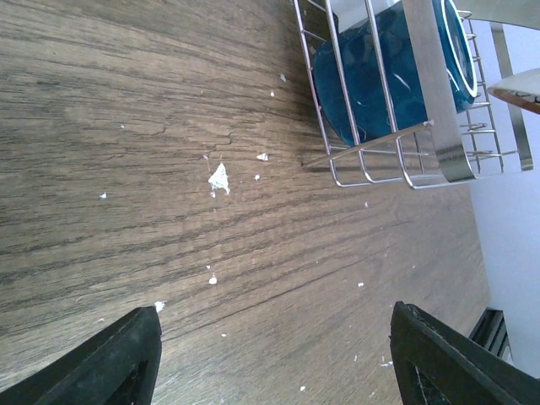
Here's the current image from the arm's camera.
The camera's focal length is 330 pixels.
What's the distance between the gripper's fingertips and the dark blue mug?
=> 7.4 inches
